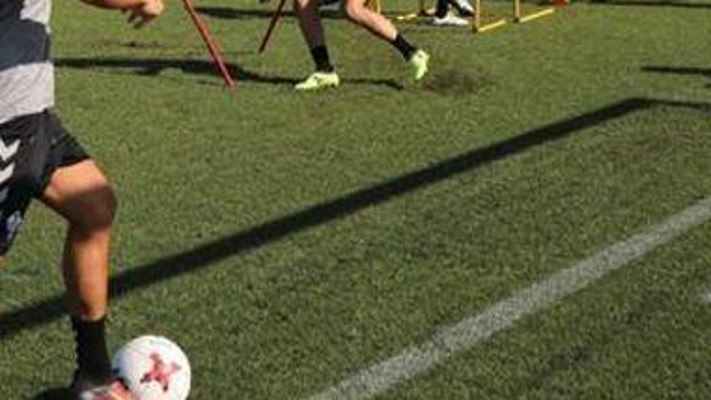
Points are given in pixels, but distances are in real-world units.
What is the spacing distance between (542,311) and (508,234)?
35.9 inches

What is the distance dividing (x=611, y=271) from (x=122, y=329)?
6.68ft

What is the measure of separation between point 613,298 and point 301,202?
1803 millimetres

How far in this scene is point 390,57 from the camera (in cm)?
1044

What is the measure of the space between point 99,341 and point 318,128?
4.14 metres

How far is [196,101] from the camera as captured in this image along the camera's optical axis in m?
8.71

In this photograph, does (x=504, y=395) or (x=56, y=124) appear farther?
(x=504, y=395)

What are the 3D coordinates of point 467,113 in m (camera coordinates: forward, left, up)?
(8.35, -0.71, 0.56)

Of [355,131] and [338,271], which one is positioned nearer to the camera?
[338,271]

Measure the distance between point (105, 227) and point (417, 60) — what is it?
5.79m

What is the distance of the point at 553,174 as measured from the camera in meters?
6.88

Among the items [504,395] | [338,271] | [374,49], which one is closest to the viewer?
[504,395]

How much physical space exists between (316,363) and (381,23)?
5.12 m

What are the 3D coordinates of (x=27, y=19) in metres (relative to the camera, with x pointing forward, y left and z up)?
(3.34, 0.88, 0.48)

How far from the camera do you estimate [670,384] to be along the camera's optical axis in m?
4.40

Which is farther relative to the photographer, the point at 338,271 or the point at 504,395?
the point at 338,271

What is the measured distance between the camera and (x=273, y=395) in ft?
13.8

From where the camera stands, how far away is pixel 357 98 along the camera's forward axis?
8.85 m

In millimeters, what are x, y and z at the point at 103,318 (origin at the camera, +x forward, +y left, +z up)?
(3973, 790, -375)

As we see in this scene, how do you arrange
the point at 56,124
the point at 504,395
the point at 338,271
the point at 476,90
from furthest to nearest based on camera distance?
the point at 476,90 → the point at 338,271 → the point at 504,395 → the point at 56,124

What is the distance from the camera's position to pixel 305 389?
14.0 feet

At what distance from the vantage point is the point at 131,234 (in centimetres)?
581

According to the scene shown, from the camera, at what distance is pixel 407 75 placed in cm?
963
